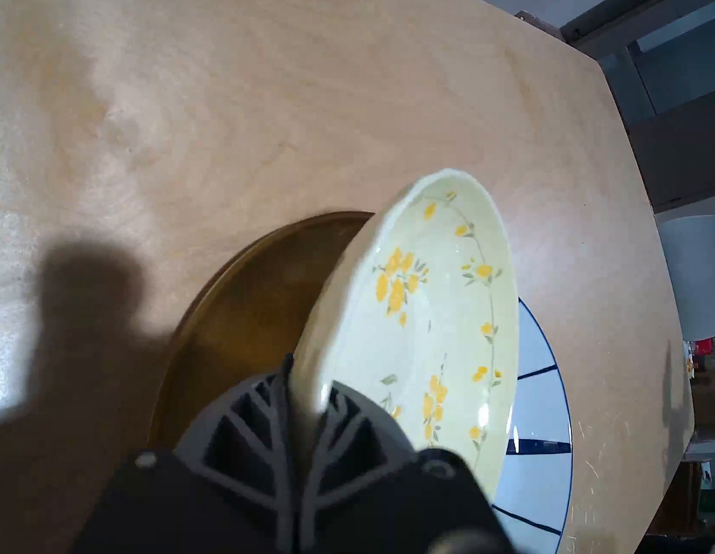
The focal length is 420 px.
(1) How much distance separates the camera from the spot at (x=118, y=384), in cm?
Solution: Maybe 14.2 cm.
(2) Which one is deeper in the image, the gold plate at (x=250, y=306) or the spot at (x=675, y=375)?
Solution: The spot at (x=675, y=375), I'd say.
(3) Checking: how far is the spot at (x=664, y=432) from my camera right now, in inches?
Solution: 20.0 in, roughly.
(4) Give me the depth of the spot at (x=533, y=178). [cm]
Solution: About 38.1 cm.
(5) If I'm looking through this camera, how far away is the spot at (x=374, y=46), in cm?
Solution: Looks like 27.5 cm.
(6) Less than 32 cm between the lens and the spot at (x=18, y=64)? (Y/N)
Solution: Y
